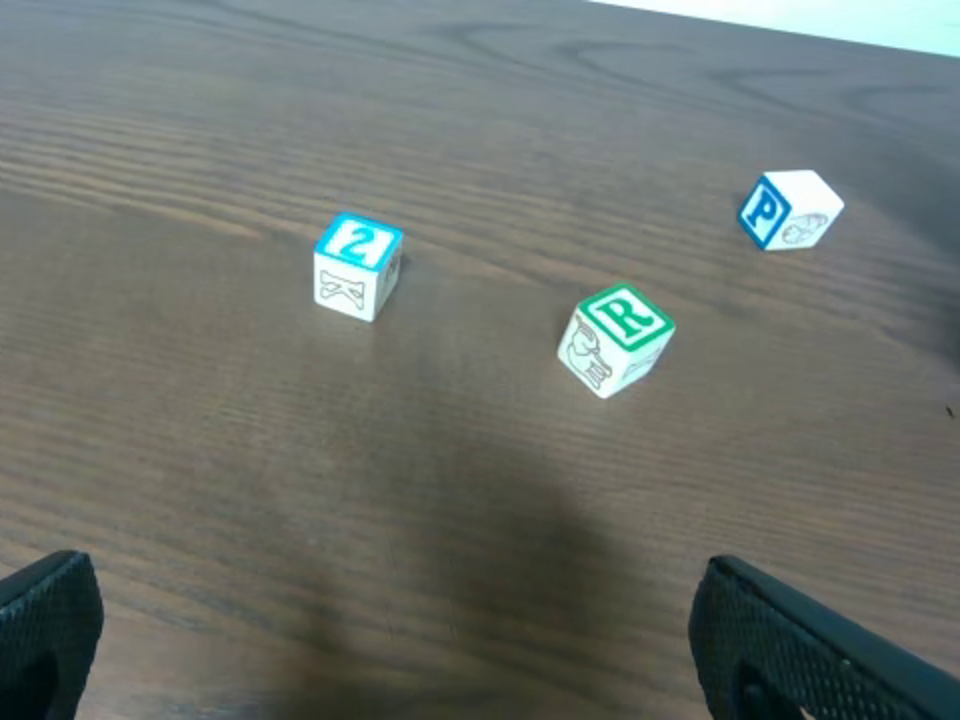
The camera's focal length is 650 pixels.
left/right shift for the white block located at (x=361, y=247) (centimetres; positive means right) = -1.2
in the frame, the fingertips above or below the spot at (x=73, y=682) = above
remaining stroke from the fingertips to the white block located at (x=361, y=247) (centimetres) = 18.8
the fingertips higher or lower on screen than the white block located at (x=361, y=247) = lower
